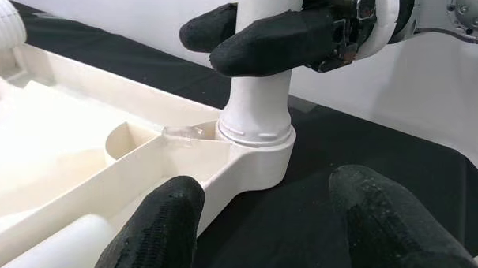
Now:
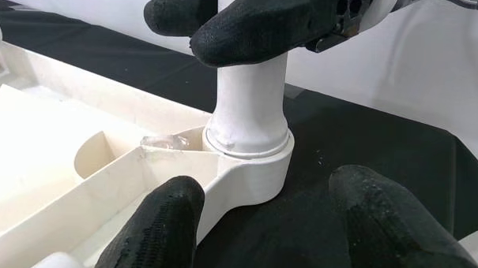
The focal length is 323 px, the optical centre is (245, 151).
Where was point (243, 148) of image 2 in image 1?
[252, 138]
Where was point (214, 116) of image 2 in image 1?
[226, 111]
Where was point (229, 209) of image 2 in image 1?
[238, 195]
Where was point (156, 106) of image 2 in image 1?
[172, 102]
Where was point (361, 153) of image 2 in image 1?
[358, 152]
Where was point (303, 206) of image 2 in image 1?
[304, 196]
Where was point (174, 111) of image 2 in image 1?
[189, 107]
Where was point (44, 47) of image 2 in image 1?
[64, 50]
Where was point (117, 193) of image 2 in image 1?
[140, 175]
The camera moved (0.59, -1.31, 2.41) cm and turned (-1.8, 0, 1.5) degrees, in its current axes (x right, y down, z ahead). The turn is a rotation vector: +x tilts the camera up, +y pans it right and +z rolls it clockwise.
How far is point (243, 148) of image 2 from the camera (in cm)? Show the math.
Same point in image 1: (252, 138)
Lens distortion: small
Without the rotation = (252, 138) rotated by (1.8, 0, -1.5) degrees = (252, 128)
Parallax in y = 128 - 148 = -20 px
Pixels from centre = 128 - 151 = -23 px
Depth = (focal length · move down - pixels from centre · move ahead) / parallax = (323 · (-1.31) - (-23) · 2.41) / (-20) = (-423.13 - (-55.43)) / (-20) = -367.7 / (-20) = 18.4 cm
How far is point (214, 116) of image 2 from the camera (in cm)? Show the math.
Same point in image 1: (226, 111)
Lens distortion: small
Without the rotation = (226, 111) rotated by (1.8, 0, -1.5) degrees = (225, 101)
Parallax in y = 101 - 116 = -15 px
Pixels from centre = 101 - 151 = -50 px
Depth = (focal length · move down - pixels from centre · move ahead) / parallax = (323 · (-1.31) - (-50) · 2.41) / (-15) = (-423.13 - (-120.5)) / (-15) = -302.63 / (-15) = 20.2 cm
